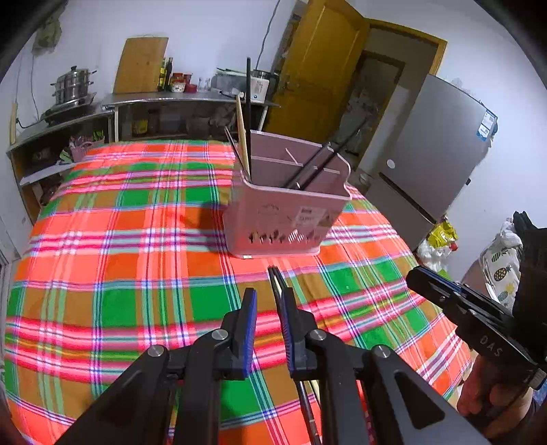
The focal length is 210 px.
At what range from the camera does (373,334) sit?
0.800 feet

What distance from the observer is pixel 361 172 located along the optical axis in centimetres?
285.8

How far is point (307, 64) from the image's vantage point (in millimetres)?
1231

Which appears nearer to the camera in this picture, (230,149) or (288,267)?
(288,267)

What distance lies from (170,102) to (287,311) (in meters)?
1.632

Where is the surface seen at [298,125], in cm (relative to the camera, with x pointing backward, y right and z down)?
(-168.7, 25.1, -102.1)

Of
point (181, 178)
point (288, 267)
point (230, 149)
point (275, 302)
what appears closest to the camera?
point (275, 302)

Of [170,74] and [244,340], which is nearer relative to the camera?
[244,340]

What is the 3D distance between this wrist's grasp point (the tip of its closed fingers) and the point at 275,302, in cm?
12.2

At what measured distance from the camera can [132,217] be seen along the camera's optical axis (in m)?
0.262

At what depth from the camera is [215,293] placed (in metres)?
0.231

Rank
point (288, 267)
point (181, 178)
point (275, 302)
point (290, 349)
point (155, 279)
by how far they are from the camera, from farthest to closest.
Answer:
1. point (181, 178)
2. point (288, 267)
3. point (275, 302)
4. point (155, 279)
5. point (290, 349)

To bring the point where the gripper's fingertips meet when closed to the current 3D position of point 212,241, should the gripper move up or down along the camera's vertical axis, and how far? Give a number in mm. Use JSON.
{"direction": "up", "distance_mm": 31}

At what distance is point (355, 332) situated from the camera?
241 mm

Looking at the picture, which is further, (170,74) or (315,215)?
(170,74)

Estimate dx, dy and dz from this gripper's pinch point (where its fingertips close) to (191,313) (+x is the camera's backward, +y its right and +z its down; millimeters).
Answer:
(-75, -86, 45)

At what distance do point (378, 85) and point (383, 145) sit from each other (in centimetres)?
125.4

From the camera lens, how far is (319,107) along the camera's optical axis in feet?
5.409

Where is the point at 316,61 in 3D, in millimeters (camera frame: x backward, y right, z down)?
(-1237, 372, -1458)

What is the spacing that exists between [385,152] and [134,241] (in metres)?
3.160

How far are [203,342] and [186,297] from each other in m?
0.160

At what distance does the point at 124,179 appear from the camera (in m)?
0.308

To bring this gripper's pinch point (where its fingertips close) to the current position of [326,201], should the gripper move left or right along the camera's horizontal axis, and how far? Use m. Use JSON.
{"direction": "right", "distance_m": 0.068}

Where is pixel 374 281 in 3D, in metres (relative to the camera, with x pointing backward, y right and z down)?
(-0.315, 0.171, 0.070)

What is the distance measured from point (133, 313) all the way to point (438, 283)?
0.290 metres

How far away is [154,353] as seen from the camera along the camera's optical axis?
0.062 metres

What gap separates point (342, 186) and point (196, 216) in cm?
21.9
